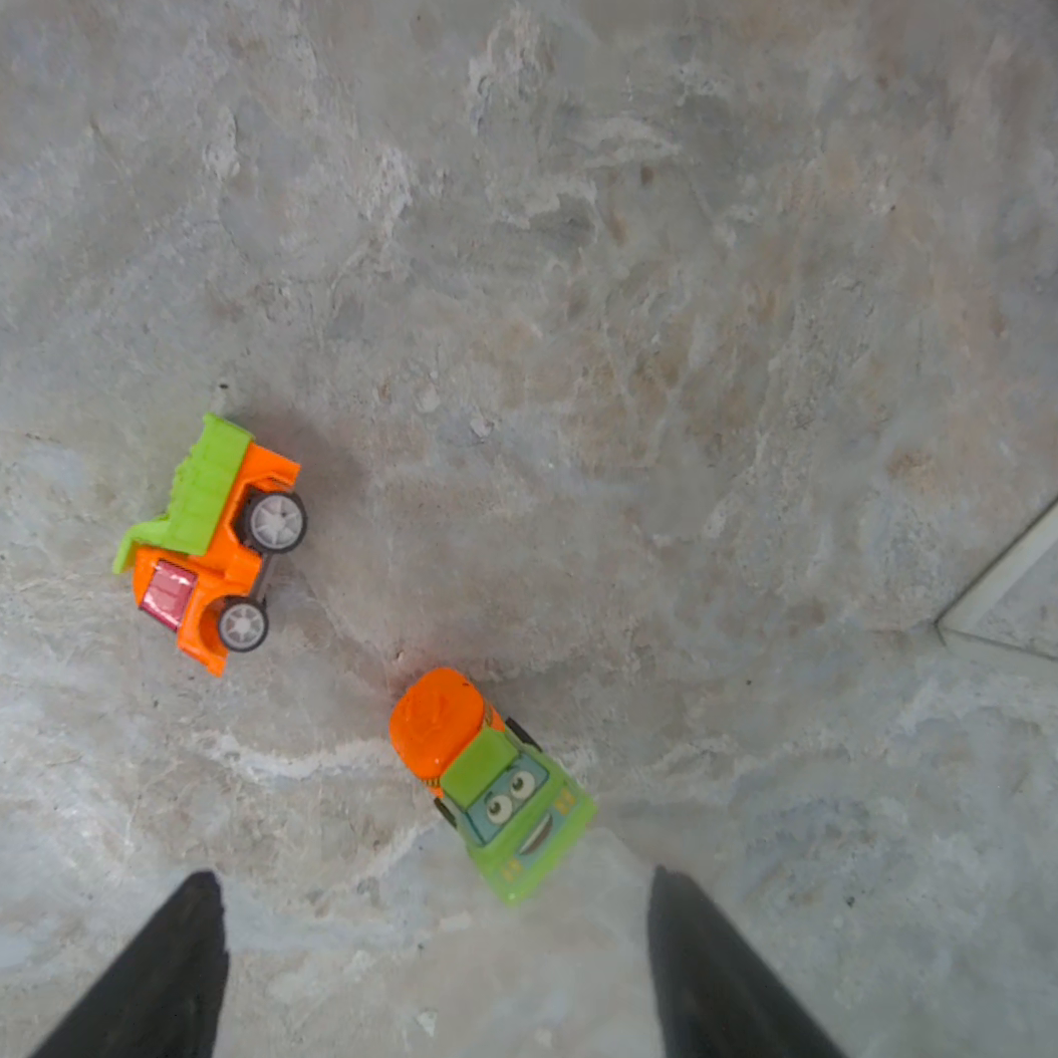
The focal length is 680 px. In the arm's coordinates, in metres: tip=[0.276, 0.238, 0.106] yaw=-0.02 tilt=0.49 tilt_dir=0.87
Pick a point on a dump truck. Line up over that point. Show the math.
Dump truck: pixel (214, 543)
Going straight down, the gripper lands at: (319, 690)
Gap right in the image ~ -0.026 m
Gap up in the image ~ 0.041 m
Image right, in the arm's axes = (cos(yaw), sin(yaw)) = (cos(-0.02), sin(-0.02)) = (1.000, -0.020)
Image up, in the arm's axes = (-sin(yaw), cos(yaw)) = (0.020, 1.000)
Move = gap right * image right + gap up * image up = -0.026 * (1.000, -0.020) + 0.041 * (0.020, 1.000) = (-0.025, 0.042) m
Goal = tip + move = (0.276, 0.238) + (-0.025, 0.042) = (0.251, 0.280) m
Length of the move = sqrt((-0.025)**2 + 0.042**2) = 0.049 m
Lined up before the move (within 0.02 m)? 0.049 >= 0.02, so no
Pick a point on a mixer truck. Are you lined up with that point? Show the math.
Mixer truck: pixel (495, 789)
Going straight down, the gripper lands at: (319, 690)
Gap right in the image ~ 0.032 m
Gap up in the image ~ -0.011 m
Image right, in the arm's axes = (cos(yaw), sin(yaw)) = (cos(-0.02), sin(-0.02)) = (1.000, -0.020)
Image up, in the arm's axes = (-sin(yaw), cos(yaw)) = (0.020, 1.000)
Move = gap right * image right + gap up * image up = 0.032 * (1.000, -0.020) + (-0.011) * (0.020, 1.000) = (0.032, -0.012) m
Goal = tip + move = (0.276, 0.238) + (0.032, -0.012) = (0.308, 0.226) m
Length of the move = sqrt(0.032**2 + (-0.012)**2) = 0.034 m
Lined up (within 0.02 m)? 0.034 >= 0.02, so no
